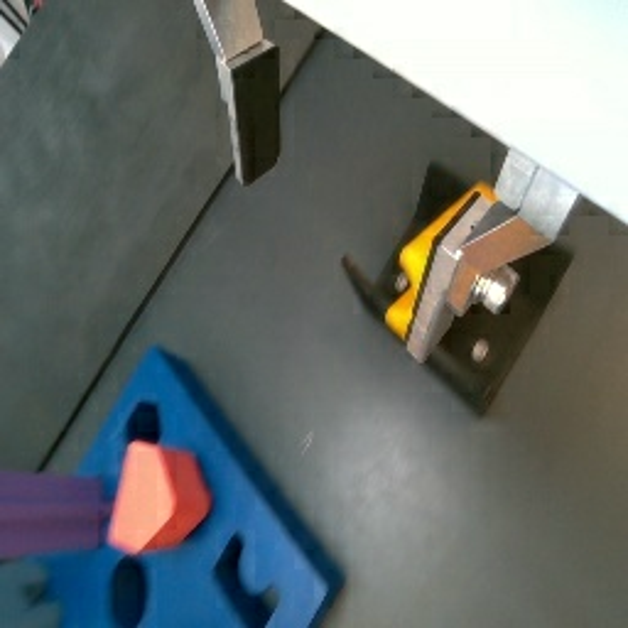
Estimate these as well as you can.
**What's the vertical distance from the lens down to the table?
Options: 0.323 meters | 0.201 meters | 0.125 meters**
0.323 meters

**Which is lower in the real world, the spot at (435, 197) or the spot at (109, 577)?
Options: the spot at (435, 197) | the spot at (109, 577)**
the spot at (435, 197)

